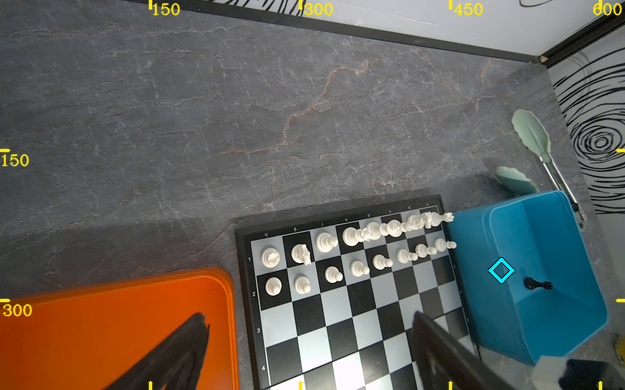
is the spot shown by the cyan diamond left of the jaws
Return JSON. {"value": false}
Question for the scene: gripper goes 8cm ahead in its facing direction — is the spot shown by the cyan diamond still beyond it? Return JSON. {"value": true}
